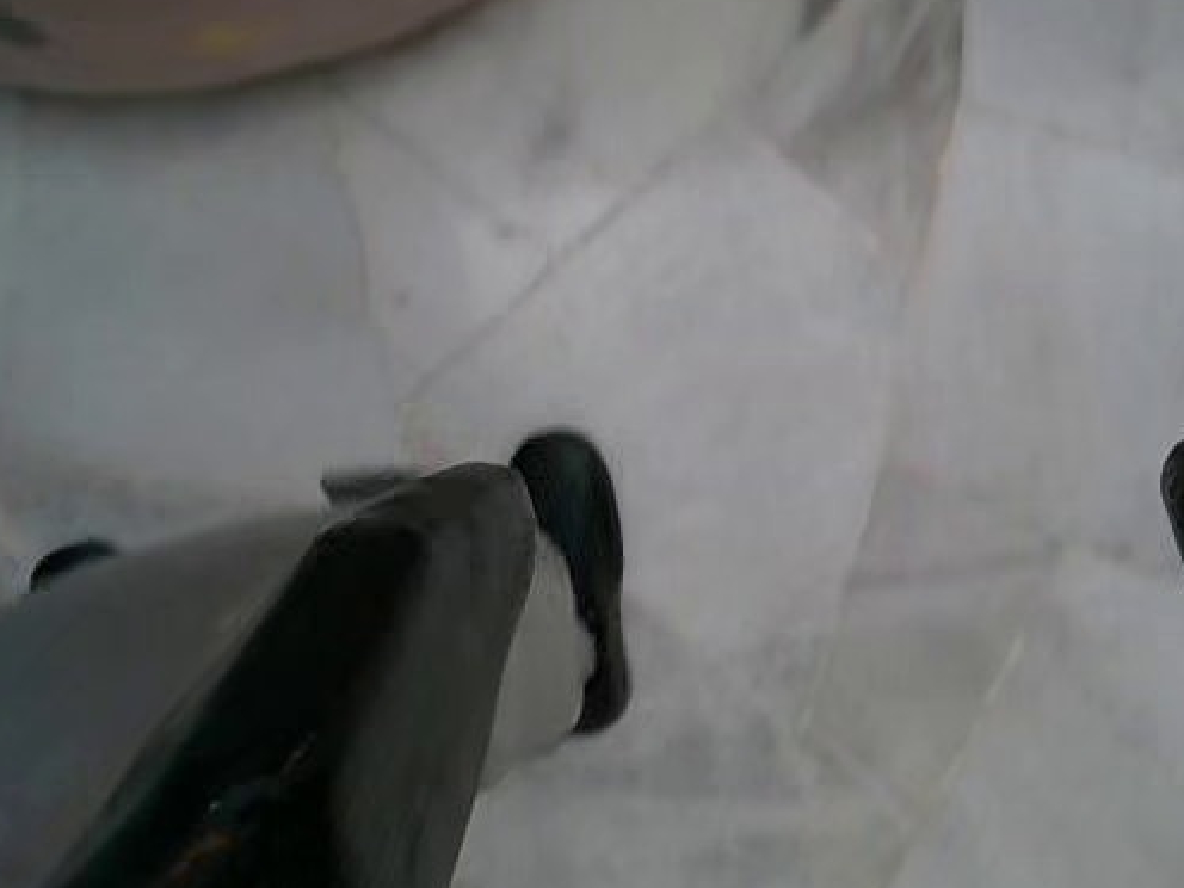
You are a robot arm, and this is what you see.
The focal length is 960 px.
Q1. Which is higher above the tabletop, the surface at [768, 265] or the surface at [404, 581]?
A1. surface at [404, 581]

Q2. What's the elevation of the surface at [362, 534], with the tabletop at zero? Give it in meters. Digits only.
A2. 0.568

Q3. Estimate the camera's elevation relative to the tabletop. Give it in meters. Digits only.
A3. 0.644

